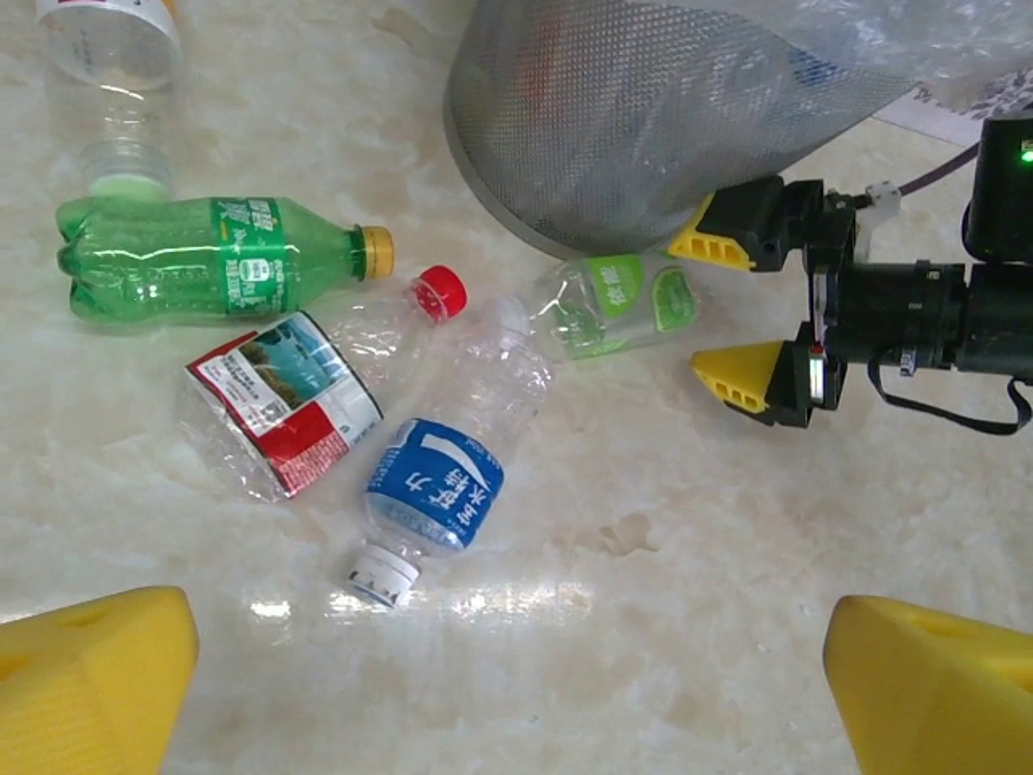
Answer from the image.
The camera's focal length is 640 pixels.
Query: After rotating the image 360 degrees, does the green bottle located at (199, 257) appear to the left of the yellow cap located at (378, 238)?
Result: yes
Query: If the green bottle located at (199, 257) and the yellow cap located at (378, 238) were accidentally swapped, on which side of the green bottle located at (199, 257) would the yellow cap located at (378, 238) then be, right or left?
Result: left
